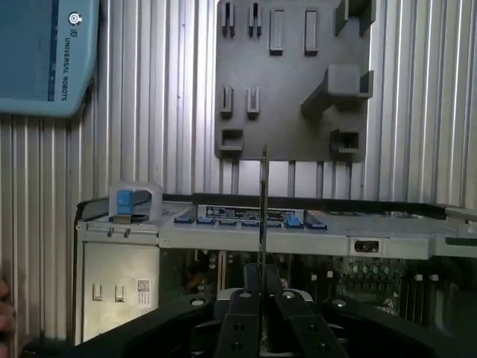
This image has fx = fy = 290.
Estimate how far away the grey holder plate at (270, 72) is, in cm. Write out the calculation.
Real size ≈ 20.1 cm
Edge pixels: (216, 77), (372, 81)
Size in the image = √((372 − 216)² + (81 − 77)²) = 156 px
Distance from the camera = focal length × real size / size in the image = 290 × 20.1 / 156 = 37.4 cm
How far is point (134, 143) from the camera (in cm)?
41.0
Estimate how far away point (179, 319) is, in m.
0.090
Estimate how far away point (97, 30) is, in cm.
40.7
